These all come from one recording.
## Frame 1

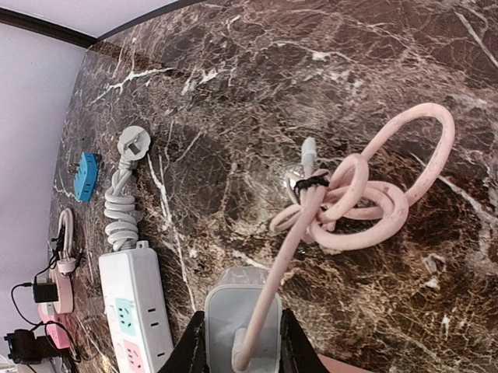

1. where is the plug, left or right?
left
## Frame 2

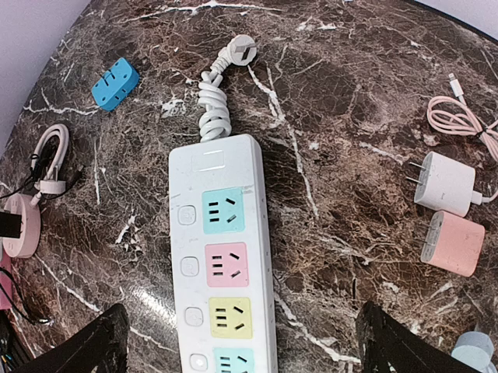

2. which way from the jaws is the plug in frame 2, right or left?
right
